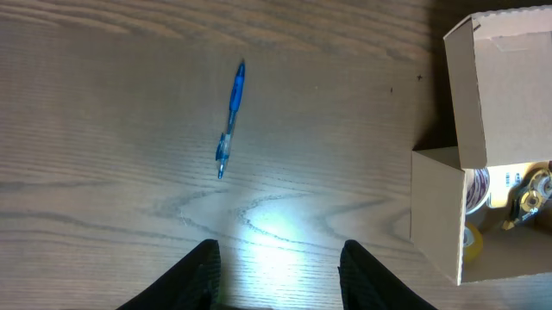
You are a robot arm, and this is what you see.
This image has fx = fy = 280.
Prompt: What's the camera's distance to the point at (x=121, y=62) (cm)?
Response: 32.3

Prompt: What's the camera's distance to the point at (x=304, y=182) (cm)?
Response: 37.1

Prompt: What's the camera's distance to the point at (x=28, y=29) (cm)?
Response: 30.8

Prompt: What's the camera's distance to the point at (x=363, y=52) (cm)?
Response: 33.7

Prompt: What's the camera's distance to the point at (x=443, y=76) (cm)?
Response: 35.0

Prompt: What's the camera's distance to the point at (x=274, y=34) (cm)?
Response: 32.6

